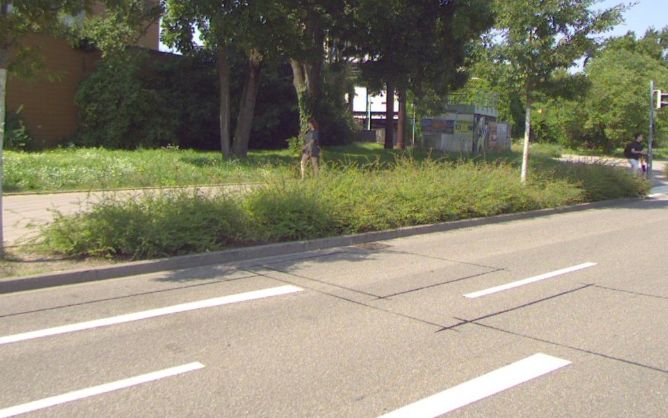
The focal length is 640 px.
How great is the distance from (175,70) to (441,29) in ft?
45.5

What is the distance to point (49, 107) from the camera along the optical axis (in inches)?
985

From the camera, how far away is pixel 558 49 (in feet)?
46.4

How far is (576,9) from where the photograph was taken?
14020 millimetres

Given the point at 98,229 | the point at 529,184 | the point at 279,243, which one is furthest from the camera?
the point at 529,184

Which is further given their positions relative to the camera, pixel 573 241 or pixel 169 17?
pixel 169 17

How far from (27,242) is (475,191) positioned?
8071 millimetres

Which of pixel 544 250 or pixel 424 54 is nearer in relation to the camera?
pixel 544 250

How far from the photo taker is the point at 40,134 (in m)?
24.8

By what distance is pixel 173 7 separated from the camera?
613 inches

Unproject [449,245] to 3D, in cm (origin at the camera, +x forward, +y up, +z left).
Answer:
(934, -50, -167)

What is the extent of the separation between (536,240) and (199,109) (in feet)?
68.9

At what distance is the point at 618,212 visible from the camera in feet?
46.5

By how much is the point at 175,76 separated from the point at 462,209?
68.9 ft

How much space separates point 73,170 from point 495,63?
10071 millimetres

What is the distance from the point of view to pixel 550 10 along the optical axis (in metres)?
14.0

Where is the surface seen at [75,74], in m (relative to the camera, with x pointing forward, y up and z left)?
(26.02, 5.44, 10.88)

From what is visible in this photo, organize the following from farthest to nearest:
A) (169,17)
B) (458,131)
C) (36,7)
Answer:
(458,131) → (169,17) → (36,7)

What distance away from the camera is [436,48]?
1939 centimetres

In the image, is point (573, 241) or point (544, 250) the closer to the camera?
point (544, 250)

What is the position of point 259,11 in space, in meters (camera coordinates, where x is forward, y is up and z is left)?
(15.45, 4.73, 1.85)

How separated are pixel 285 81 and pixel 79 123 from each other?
919 cm

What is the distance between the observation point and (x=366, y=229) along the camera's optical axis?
10.3 metres
